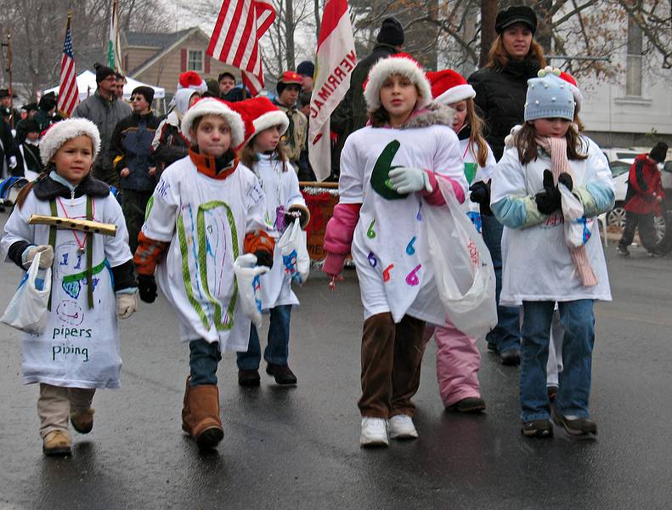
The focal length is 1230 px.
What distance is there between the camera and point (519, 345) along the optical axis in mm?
8086

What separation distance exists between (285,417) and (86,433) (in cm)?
106

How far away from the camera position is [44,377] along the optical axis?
5.78 m

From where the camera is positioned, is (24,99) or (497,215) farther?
(24,99)

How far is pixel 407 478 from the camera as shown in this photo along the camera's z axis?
17.5 ft

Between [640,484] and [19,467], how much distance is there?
9.01 feet

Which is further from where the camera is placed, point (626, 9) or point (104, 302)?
point (626, 9)

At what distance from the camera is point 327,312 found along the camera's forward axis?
10.4 metres

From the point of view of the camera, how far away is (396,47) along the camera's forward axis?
10820 millimetres

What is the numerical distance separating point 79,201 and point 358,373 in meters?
2.46

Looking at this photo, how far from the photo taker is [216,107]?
620 centimetres

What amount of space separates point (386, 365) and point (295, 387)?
1.56m

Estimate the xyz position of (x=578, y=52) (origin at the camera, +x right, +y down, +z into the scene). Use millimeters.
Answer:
(6561, -5472, 33312)

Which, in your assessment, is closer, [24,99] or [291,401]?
[291,401]

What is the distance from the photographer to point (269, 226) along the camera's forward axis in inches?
246

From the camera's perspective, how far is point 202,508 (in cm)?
495

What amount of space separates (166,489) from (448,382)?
6.69 feet

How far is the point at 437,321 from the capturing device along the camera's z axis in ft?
19.9

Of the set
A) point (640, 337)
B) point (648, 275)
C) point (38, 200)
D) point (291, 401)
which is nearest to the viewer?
point (38, 200)

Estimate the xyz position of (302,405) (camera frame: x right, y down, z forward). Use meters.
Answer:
(-0.18, 0.84, 6.83)

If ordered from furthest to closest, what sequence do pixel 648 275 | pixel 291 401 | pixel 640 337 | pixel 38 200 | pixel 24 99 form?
pixel 24 99, pixel 648 275, pixel 640 337, pixel 291 401, pixel 38 200

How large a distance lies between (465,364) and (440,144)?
1.37 m

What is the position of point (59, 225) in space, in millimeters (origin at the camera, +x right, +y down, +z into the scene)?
(-1302, -138, 5801)
